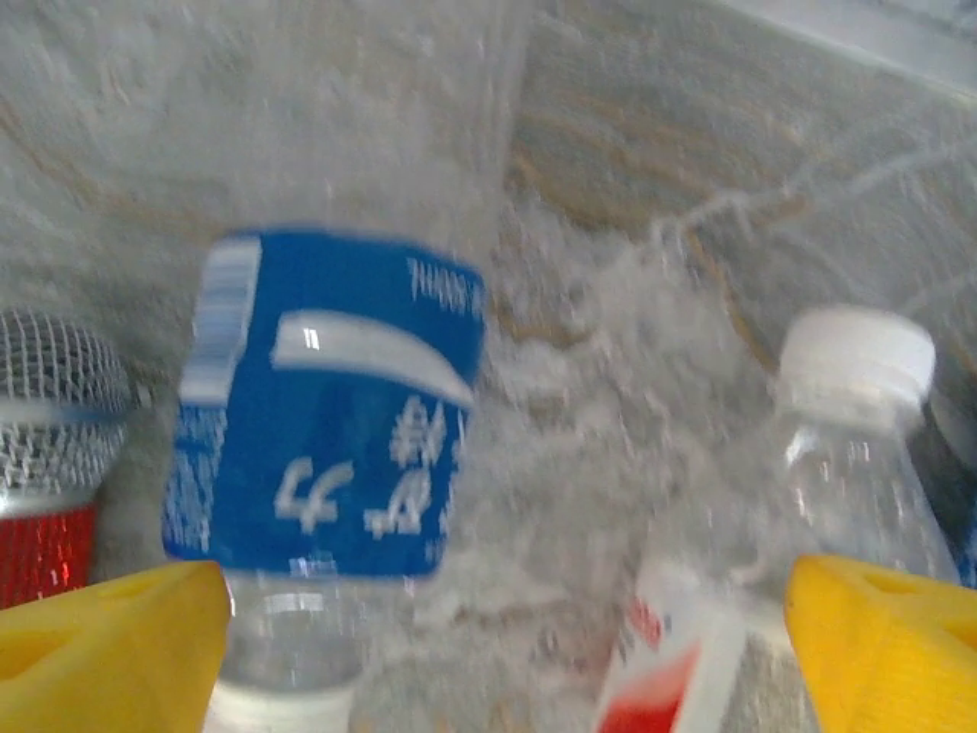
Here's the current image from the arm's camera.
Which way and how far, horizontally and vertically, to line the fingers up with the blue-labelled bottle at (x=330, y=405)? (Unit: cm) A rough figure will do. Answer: left 3 cm, up 2 cm
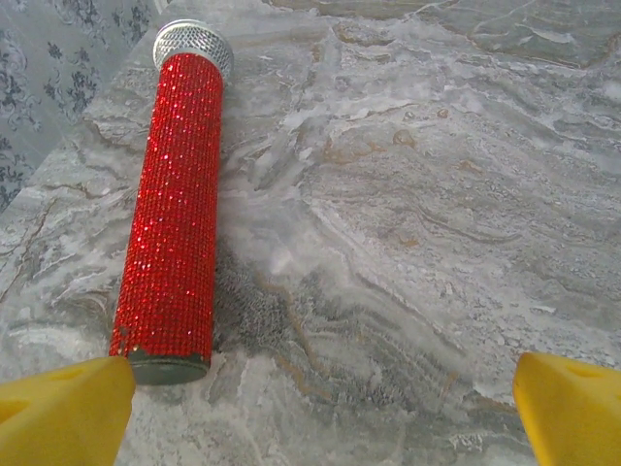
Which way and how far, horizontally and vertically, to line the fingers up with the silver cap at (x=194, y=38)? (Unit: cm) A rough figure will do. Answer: left 8 cm, up 8 cm
